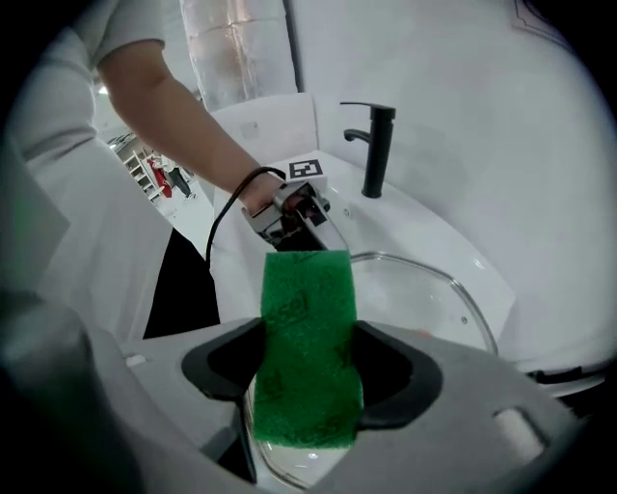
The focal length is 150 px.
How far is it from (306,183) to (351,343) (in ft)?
0.64

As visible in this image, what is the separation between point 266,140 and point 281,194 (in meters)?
0.44

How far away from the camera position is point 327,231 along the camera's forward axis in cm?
18.3

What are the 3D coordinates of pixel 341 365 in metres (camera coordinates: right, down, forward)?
(0.020, 0.073, 0.074)

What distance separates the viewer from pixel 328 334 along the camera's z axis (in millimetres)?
82

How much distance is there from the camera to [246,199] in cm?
22.5

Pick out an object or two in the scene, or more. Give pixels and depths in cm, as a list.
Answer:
- black tap (376,144): 21.9 cm
- green scrub sponge (306,328): 8.4 cm

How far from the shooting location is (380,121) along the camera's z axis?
185 mm

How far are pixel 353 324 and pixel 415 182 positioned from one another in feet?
1.11

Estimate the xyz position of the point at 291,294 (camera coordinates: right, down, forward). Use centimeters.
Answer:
(-1.2, 3.2, 9.4)

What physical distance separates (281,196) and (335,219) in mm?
201

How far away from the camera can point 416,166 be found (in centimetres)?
24.5

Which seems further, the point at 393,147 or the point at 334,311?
the point at 393,147

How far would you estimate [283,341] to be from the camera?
81 millimetres

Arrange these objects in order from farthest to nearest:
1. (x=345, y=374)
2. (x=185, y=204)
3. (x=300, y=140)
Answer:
(x=185, y=204)
(x=300, y=140)
(x=345, y=374)

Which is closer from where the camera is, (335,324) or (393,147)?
(335,324)

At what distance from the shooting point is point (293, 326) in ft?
0.28

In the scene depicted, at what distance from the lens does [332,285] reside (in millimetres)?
95
